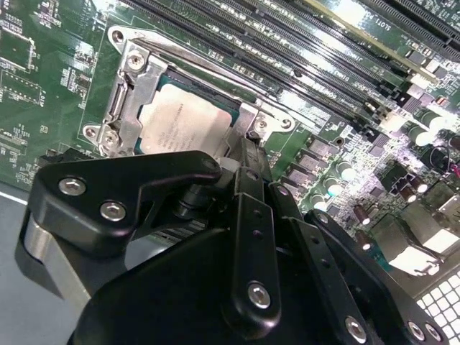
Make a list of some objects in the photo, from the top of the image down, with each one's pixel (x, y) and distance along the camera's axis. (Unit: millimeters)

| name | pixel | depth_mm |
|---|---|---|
| black memory slot | [415, 12] | 117 |
| black memory slot | [162, 15] | 129 |
| black memory slot | [444, 46] | 123 |
| cylindrical capacitor | [435, 122] | 143 |
| cylindrical capacitor | [421, 137] | 147 |
| cylindrical capacitor | [454, 142] | 153 |
| cylindrical capacitor | [344, 169] | 160 |
| cylindrical capacitor | [416, 182] | 159 |
| cylindrical capacitor | [333, 188] | 166 |
| cylindrical capacitor | [406, 192] | 163 |
| cylindrical capacitor | [317, 201] | 173 |
| cylindrical capacitor | [360, 213] | 177 |
| cylindrical capacitor | [364, 241] | 184 |

